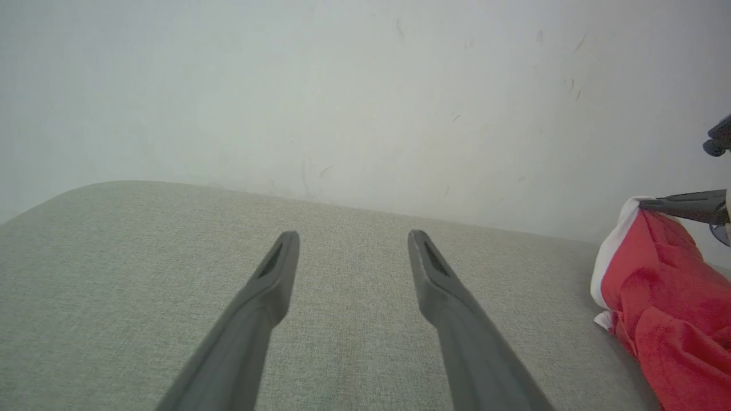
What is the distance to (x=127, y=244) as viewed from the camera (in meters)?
0.252

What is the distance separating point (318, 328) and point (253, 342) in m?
0.146

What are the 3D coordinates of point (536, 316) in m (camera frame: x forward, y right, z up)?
(0.240, 0.150, -0.103)

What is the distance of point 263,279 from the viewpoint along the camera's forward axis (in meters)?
0.080

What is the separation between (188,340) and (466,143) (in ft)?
1.478

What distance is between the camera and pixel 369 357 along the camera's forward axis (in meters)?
0.185

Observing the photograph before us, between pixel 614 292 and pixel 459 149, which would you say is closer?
pixel 614 292

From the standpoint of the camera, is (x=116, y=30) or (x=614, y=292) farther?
(x=116, y=30)

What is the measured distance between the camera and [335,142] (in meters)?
0.475

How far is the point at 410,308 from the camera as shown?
0.227 metres

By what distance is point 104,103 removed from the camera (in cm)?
43.7

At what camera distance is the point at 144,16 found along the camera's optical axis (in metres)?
0.377

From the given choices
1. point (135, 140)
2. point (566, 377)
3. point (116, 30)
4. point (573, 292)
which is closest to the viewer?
point (566, 377)

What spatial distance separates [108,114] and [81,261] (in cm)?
34.1

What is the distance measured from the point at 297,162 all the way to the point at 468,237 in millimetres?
304

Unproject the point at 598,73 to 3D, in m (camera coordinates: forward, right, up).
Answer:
(0.416, 0.361, 0.191)

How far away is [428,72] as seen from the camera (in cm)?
41.7
